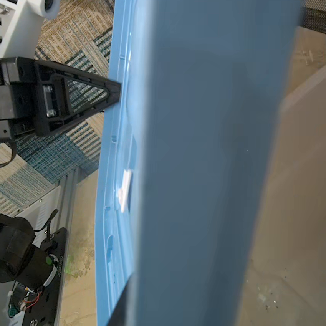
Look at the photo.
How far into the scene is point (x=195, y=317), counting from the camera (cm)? Roughly 5.5 cm.
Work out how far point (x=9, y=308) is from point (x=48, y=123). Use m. Roughly 0.474 m.
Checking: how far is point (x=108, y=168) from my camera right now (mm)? Roughly 271 mm.
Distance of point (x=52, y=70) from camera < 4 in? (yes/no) No.
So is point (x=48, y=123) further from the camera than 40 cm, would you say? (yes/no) No.
